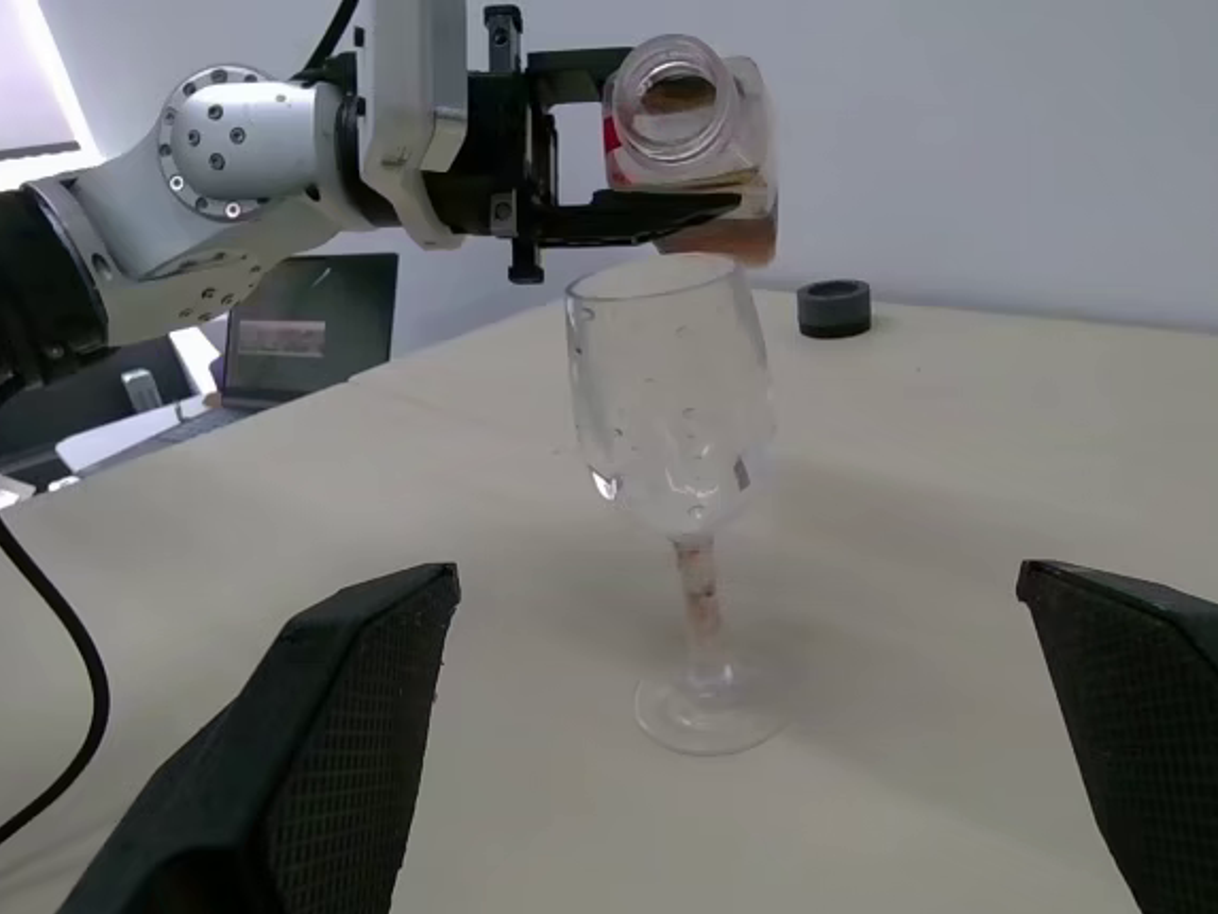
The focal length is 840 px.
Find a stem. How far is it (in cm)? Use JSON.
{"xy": [711, 659], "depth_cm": 33.6}
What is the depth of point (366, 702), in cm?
7.4
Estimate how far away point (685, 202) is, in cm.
29.2
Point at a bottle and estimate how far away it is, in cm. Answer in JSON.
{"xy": [687, 111], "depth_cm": 27.7}
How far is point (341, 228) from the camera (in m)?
0.31
